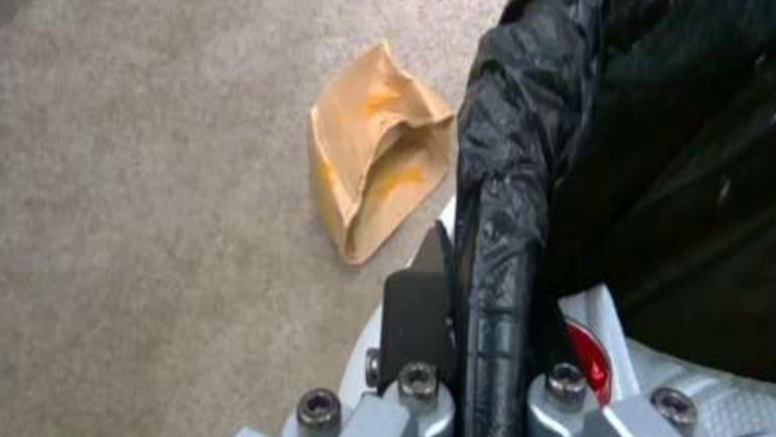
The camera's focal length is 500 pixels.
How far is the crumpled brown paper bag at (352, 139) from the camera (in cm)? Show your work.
Real span ≈ 13.9 cm
Opposite edges: (315, 103), (420, 205)
Apparent span = √((420 − 315)² + (205 − 103)²) = 146 px
Distance = focal length × real span / apparent span = 500 × 13.9 / 146 = 47.6 cm
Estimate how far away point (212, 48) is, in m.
0.576
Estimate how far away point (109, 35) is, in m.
0.562
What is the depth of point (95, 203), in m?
0.480
